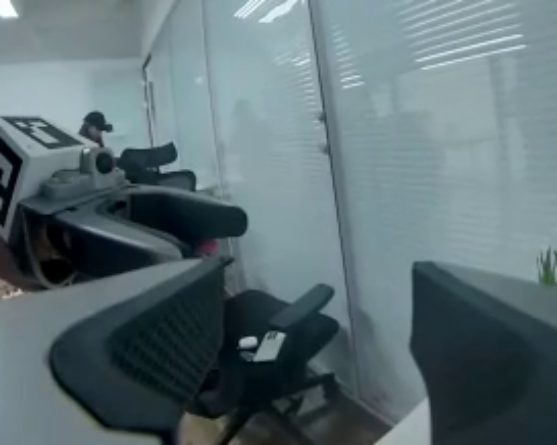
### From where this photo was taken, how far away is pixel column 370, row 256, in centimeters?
102.5 cm

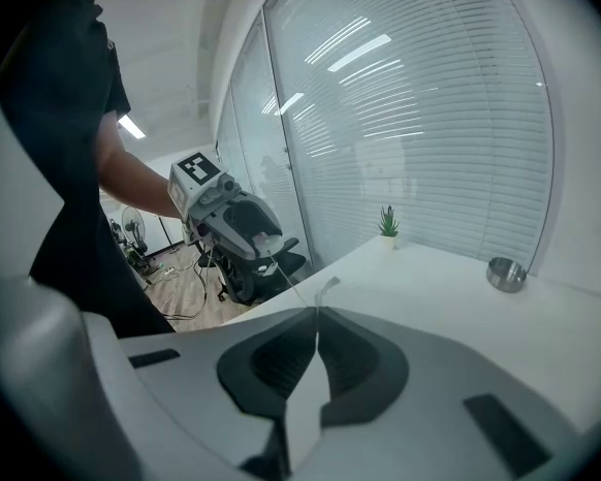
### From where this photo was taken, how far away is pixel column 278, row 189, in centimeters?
123.7 cm

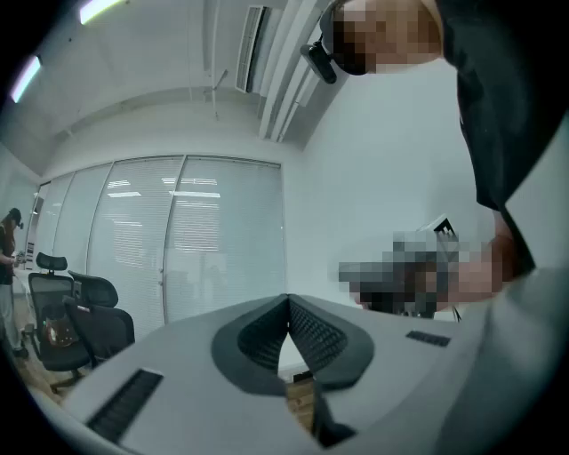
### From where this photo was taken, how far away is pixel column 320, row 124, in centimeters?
134.2 cm

